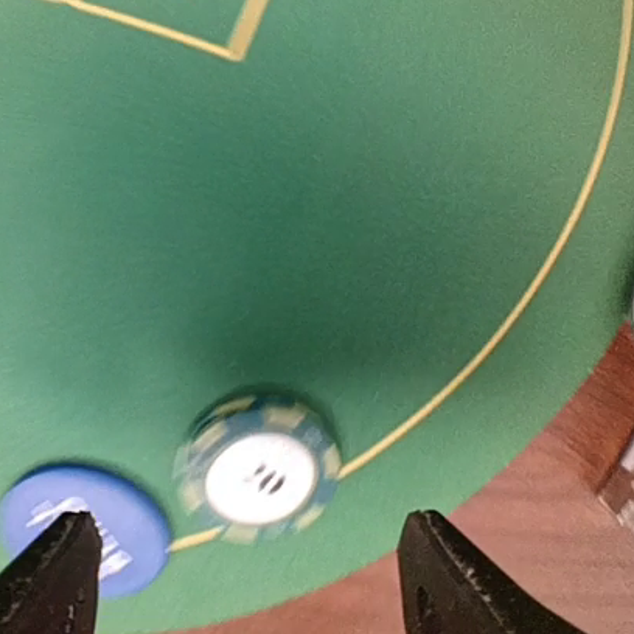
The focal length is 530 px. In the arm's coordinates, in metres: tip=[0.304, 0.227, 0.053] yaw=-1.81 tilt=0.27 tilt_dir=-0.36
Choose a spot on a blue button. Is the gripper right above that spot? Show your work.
Blue button: pixel (131, 522)
Where the gripper would land: (244, 466)
Error right in the picture ≈ -0.031 m
Error up in the picture ≈ -0.020 m
Picture right, in the arm's axes = (cos(yaw), sin(yaw)) = (cos(-1.81), sin(-1.81)) = (-0.237, -0.972)
Picture up, in the arm's axes = (-sin(yaw), cos(yaw)) = (0.972, -0.237)
Move = error right × picture right + error up × picture up = -0.031 × (-0.237, -0.972) + (-0.020) × (0.972, -0.237) = (-0.012, 0.035) m
Target = tip + move = (0.304, 0.227) + (-0.012, 0.035) = (0.292, 0.262) m
Length of the move = √((-0.012)² + 0.035²) = 0.037 m
Lined up (within 0.02 m)? 0.037 ≥ 0.02, so no
